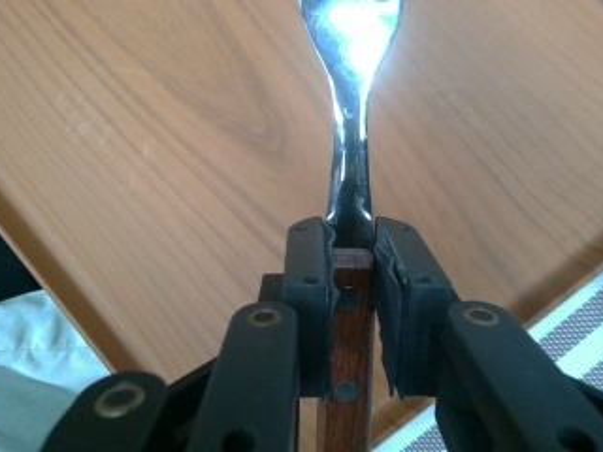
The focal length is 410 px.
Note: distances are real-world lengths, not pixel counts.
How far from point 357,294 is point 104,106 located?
159mm

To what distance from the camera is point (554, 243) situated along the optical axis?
0.167 metres

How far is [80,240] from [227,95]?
0.097m

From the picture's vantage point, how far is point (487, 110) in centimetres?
17.0

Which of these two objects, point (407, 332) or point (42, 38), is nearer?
point (407, 332)

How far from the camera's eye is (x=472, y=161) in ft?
0.563

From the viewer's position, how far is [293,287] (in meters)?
0.076

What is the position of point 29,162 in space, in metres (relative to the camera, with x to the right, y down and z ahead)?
(-0.129, -0.030, 0.197)

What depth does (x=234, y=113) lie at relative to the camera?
18.4cm

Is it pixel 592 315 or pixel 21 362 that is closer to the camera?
pixel 592 315

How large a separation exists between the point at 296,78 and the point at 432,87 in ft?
0.193

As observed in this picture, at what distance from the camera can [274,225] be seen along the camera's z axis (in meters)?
0.183

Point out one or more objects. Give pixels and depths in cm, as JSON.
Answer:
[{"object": "tray", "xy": [149, 142], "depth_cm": 19.0}, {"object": "fork", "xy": [349, 57], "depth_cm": 8.9}]

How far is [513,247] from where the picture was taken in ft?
0.557

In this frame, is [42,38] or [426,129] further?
[42,38]

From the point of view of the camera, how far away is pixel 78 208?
194 millimetres

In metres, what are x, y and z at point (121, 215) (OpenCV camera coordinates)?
(-0.083, -0.005, 0.192)

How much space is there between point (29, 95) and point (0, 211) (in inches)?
2.23
